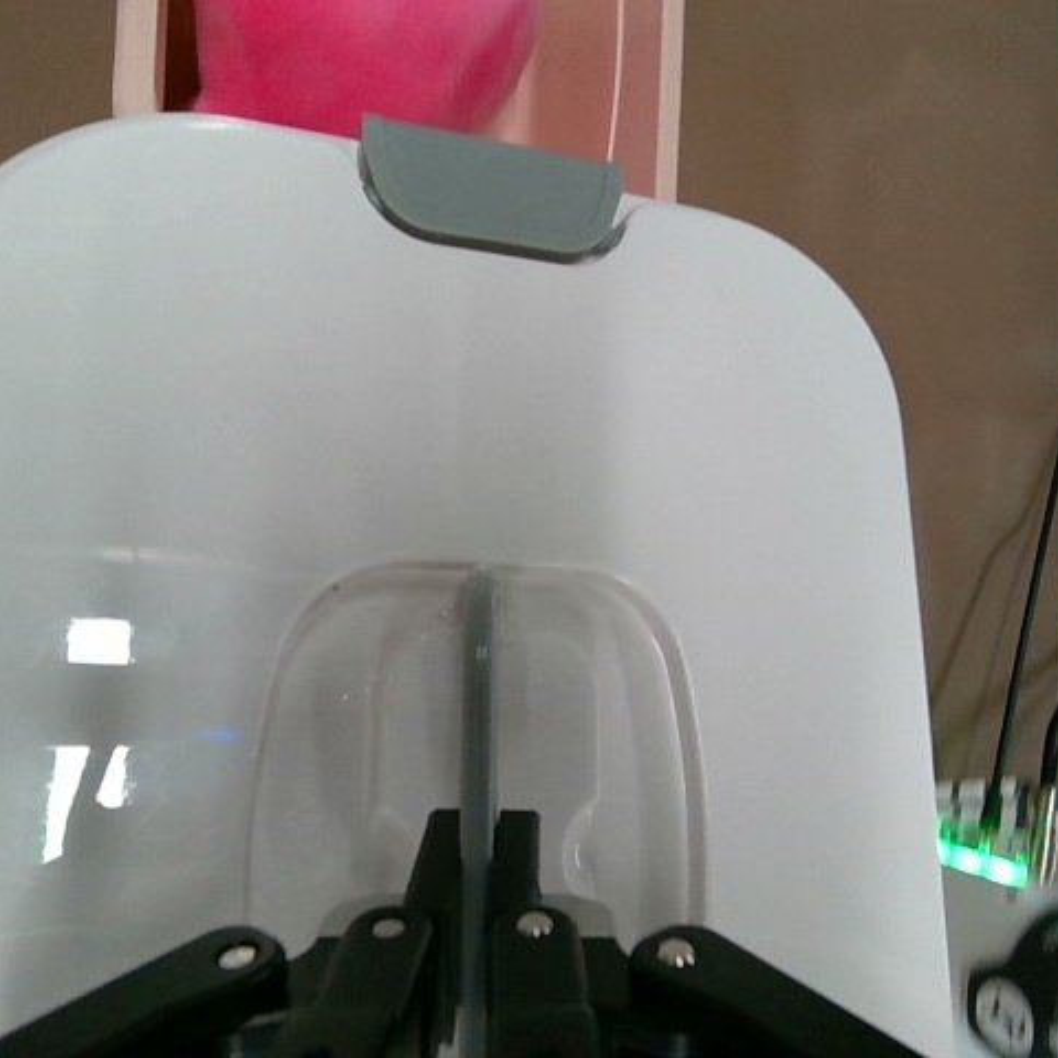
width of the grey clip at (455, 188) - 26 mm.
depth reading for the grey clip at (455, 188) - 209 mm.
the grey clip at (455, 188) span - 64 mm.
